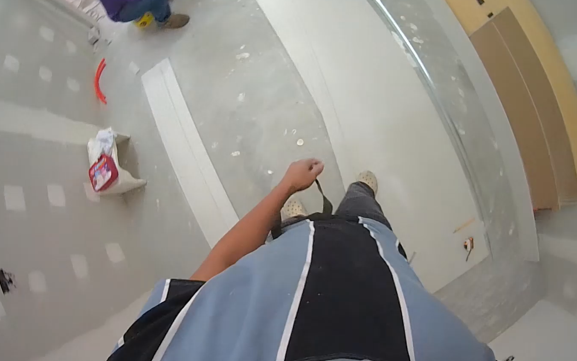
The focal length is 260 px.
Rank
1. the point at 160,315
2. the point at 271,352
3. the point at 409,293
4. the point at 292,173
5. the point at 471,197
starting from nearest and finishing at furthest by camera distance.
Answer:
the point at 271,352 < the point at 160,315 < the point at 409,293 < the point at 292,173 < the point at 471,197

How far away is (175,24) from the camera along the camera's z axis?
1410mm

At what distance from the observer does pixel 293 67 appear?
55.04 inches

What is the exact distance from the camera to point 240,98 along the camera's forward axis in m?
1.417

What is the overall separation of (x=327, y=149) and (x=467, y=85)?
3.277 feet

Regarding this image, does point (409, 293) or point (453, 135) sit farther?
point (453, 135)

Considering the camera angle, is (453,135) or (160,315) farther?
(453,135)

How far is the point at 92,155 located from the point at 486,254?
2.416 metres

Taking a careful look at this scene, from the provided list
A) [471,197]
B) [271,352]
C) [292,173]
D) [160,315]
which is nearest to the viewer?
[271,352]

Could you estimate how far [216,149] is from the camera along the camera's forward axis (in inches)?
56.06

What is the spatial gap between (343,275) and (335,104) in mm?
1233

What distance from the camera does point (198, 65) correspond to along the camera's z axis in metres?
1.422

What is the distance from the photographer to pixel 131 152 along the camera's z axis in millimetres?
1452

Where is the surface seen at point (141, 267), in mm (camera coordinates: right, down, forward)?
(-893, 522, 1348)

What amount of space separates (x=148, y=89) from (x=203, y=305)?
1.651m

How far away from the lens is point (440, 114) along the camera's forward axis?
1330mm

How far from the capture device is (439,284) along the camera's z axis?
49.91 inches

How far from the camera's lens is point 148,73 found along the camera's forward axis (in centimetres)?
144.7

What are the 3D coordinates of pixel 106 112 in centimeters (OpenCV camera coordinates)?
(-122.2, -45.6, 140.9)

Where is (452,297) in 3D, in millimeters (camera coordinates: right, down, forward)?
(914, 655, 1156)

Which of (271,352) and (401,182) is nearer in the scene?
(271,352)

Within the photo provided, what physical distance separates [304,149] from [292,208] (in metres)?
0.320

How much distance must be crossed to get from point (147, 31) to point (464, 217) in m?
2.401
